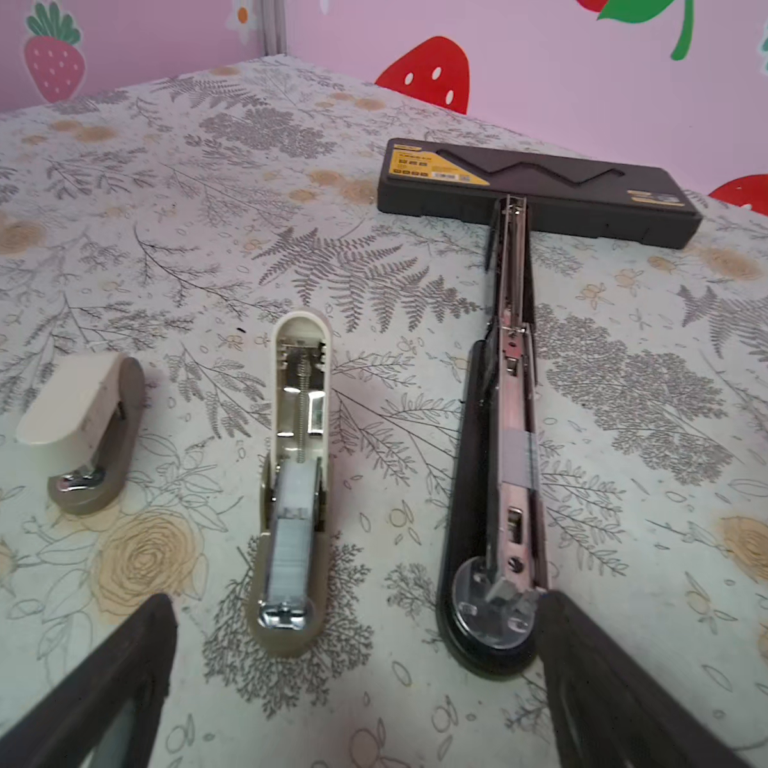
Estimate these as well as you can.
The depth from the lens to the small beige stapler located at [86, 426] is 162mm.
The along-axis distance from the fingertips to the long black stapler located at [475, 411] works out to 117mm.
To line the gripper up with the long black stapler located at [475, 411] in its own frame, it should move 60mm to the right and 23mm down.
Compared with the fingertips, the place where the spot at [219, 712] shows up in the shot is lower.
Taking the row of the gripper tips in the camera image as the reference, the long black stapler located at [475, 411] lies above it.
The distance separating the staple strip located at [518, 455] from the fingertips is 99mm.
